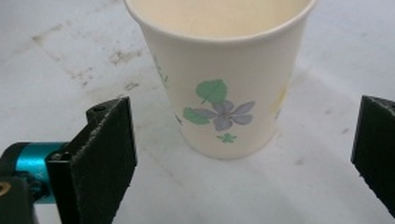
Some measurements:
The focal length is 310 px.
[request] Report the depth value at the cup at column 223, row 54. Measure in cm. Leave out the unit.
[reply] 10.0
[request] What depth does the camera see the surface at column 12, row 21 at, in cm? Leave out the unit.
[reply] 26.3
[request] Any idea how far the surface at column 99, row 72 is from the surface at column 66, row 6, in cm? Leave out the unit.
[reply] 9.6
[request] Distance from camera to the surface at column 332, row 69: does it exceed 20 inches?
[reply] no
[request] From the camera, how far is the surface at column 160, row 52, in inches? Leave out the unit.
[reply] 4.5
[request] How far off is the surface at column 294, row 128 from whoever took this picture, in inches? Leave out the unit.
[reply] 6.5
